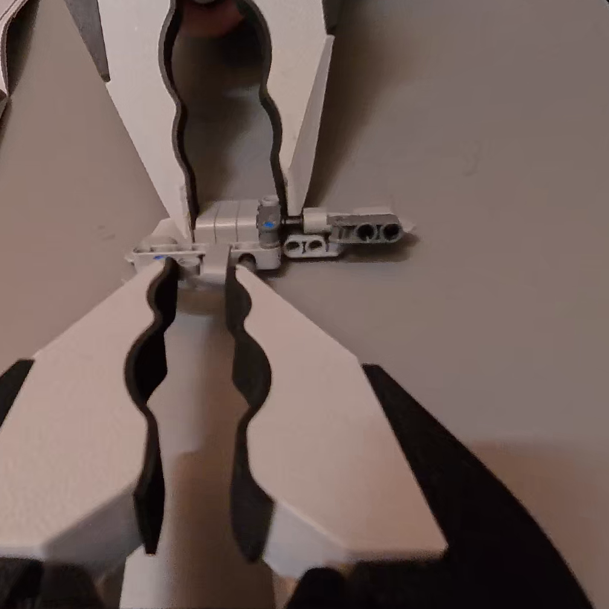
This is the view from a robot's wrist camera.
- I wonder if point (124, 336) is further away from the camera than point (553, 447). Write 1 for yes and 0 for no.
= 0
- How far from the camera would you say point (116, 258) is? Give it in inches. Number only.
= 7.5
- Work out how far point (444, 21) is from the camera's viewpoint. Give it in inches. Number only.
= 9.8
